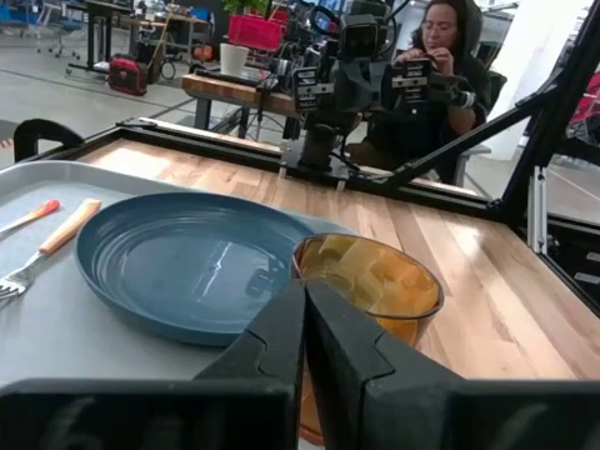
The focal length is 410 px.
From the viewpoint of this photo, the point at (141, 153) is 70.4 centimetres away.
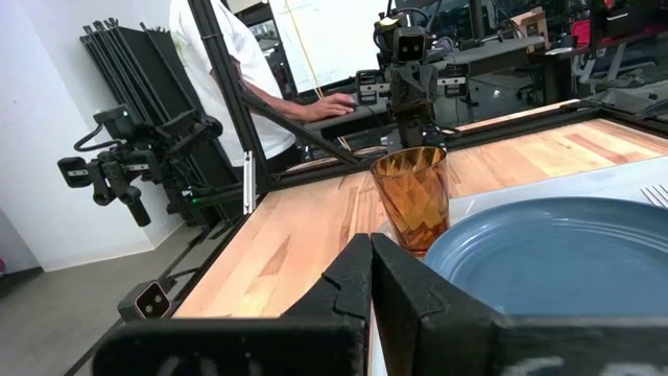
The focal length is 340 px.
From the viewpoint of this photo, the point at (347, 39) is 299.1 centimetres away.
